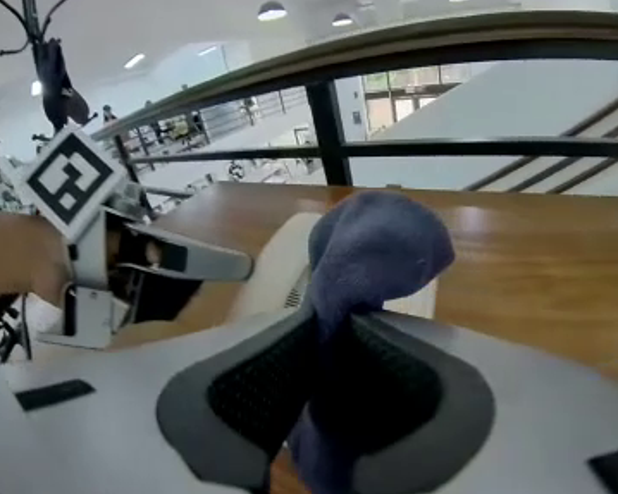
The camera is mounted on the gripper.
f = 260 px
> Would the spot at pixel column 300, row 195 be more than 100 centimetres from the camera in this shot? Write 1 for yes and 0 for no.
0
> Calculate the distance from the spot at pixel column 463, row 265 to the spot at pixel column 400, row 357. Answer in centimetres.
26.2 centimetres or so.
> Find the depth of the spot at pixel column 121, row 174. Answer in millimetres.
Roughly 164 millimetres.
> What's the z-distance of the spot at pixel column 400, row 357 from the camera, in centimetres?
Somewhere near 8.1 centimetres.
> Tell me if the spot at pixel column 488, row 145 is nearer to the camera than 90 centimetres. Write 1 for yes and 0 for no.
1
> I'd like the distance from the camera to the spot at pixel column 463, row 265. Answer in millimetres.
Somewhere near 291 millimetres.
